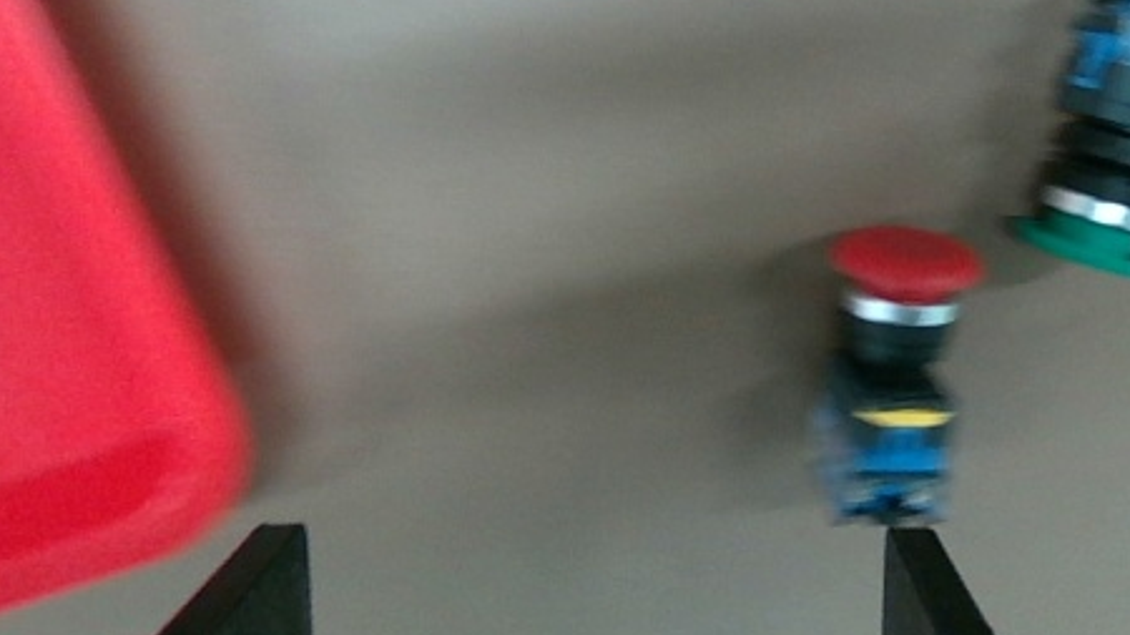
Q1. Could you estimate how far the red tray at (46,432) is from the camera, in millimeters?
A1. Close to 270 mm.

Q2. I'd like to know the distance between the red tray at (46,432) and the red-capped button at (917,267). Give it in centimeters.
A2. About 24.4 cm, straight-line.

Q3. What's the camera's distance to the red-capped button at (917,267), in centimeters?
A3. That's 25.5 cm.

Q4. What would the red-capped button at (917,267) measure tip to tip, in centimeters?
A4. 3.9 cm end to end.

